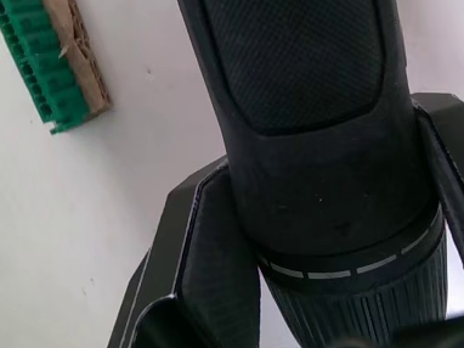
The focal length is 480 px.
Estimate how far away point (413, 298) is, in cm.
8.6
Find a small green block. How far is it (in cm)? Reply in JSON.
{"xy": [30, 37], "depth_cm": 14.1}
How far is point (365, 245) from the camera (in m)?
0.078
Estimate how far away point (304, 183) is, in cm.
7.4
